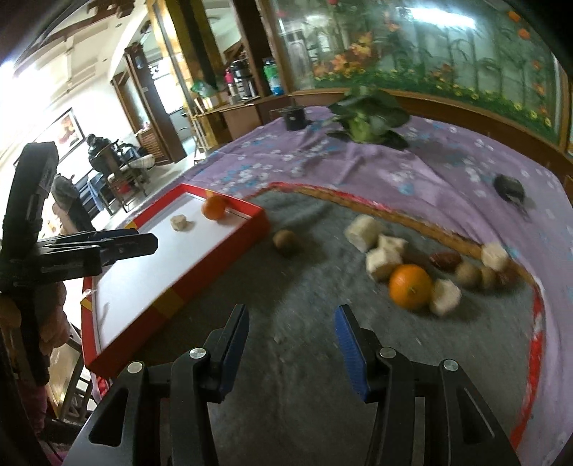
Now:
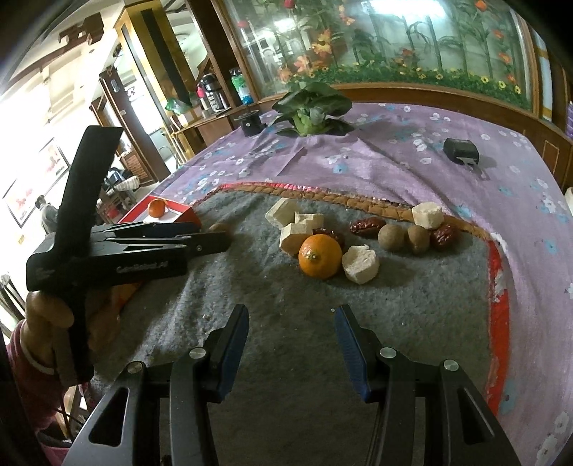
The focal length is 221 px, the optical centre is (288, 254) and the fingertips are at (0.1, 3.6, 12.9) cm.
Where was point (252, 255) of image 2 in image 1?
[329, 273]
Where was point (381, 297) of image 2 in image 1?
[457, 330]
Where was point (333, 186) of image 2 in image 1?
[406, 208]
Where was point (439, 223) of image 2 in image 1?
[504, 267]
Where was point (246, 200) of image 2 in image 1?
[312, 207]
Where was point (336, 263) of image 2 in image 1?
[426, 296]
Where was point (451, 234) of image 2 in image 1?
[511, 278]
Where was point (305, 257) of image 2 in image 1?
[402, 288]
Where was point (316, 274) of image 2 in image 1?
[408, 306]
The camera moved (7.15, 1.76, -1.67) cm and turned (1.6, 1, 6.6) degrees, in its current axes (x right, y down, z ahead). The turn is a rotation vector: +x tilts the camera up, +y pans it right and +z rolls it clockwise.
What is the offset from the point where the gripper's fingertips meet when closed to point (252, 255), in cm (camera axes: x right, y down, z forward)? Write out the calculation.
Match in image 1: (329, 273)
Lens distortion: small
With the camera's turn undone = (329, 273) rotated by (-1.6, -1, -6.6) degrees = (327, 275)
Parallax in x = 327 − 252 = 75 px
Pixels from centre = 327 − 288 = 39 px
Depth = (focal length × move right − pixels from centre × move ahead) / parallax = (221 × 7.15 − 39 × (-1.67)) / 75 = (1580.15 − (-65.13)) / 75 = 1645.28 / 75 = 21.9 cm
Right of the camera = (x − centre x) × depth / focal length = (252 − 288) × 21.9 / 221 = -3.6 cm
Down from the camera = (y − centre y) × depth / focal length = (255 − 254) × 21.9 / 221 = 0.1 cm
Offset = (right, down, depth) − fingertips = (-3.6, 0.1, 21.9) − (0.1, 3.6, 12.9) = (-3.7, -3.5, 9.0) cm
Between the fingers? no
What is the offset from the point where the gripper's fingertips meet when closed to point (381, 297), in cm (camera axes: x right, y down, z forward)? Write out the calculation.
Match in image 1: (457, 330)
Lens distortion: too large to triangulate
Estimated depth ≈ 14.8 cm
Right of the camera ≈ 6.7 cm
Down from the camera ≈ 3.1 cm
Offset = (right, down, depth) − fingertips = (6.7, 3.1, 14.8) − (0.1, 3.6, 12.9) = (6.6, -0.5, 1.9) cm
Between the fingers? no
